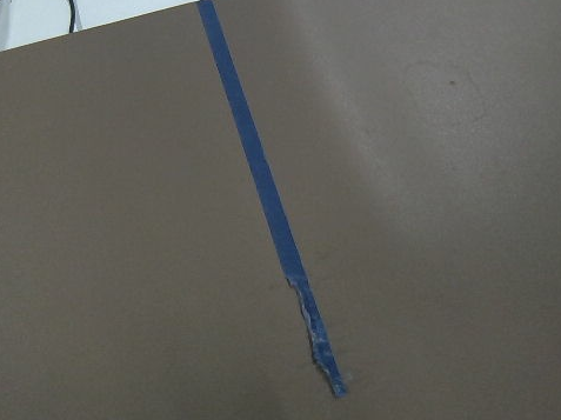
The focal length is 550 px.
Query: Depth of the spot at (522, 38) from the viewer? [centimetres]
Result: approx. 32.3 cm
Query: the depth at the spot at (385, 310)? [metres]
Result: approx. 0.257 m
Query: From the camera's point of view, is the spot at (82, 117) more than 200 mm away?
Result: yes
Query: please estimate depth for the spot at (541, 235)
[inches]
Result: approx. 10.5 in
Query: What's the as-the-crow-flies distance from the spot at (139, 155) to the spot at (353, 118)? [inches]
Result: approx. 4.8 in
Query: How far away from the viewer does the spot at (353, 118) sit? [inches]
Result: approx. 12.0 in
